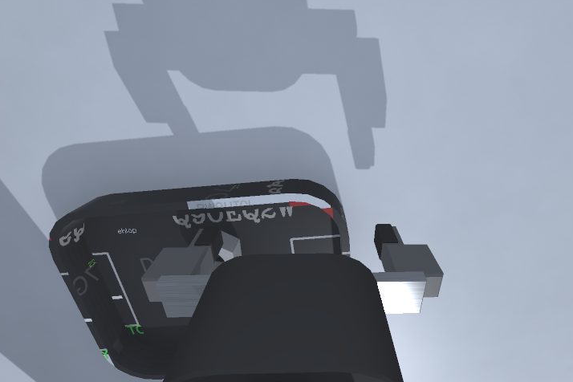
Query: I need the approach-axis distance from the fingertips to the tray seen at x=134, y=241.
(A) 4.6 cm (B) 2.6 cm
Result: (B)
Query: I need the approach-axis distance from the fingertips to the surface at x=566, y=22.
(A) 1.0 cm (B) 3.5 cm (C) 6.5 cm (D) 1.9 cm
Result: (B)
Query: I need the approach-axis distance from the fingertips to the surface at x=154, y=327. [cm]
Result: 2.0 cm.
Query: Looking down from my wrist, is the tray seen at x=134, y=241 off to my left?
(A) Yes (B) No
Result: (A)
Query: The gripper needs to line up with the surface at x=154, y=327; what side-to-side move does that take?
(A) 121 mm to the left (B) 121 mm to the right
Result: (A)
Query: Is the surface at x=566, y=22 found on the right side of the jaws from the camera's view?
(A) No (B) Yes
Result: (B)
